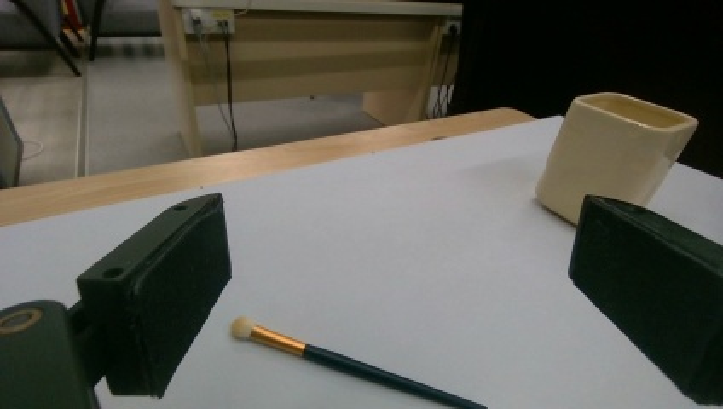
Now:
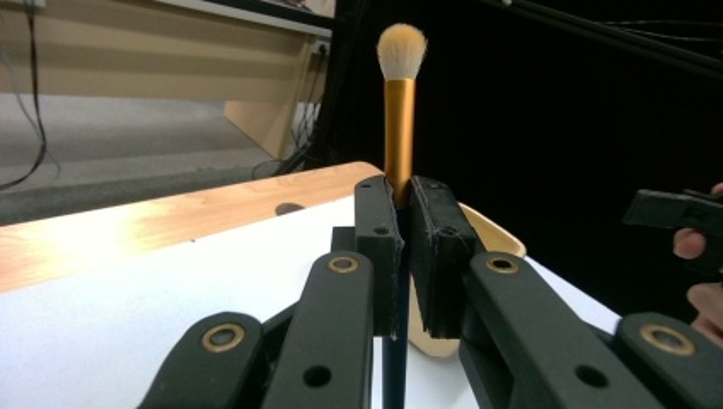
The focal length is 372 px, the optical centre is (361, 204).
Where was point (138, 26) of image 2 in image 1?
[297, 35]
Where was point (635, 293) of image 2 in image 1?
out of view
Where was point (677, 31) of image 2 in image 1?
out of view
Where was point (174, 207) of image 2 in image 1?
[352, 139]
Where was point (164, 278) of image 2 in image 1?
[358, 172]
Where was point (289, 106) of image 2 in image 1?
[422, 91]
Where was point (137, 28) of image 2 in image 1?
[295, 37]
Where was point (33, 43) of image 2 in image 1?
[228, 63]
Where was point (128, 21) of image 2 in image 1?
[289, 32]
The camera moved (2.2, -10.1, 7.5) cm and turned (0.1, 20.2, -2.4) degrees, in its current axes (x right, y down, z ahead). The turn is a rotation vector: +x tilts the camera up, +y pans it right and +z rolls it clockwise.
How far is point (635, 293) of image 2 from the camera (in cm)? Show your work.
Match in image 1: out of view, so can't triangulate
Depth by eye ~ 102.4 cm
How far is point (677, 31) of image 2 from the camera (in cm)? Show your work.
Match in image 1: out of view, so can't triangulate
Depth by eye ~ 91.0 cm
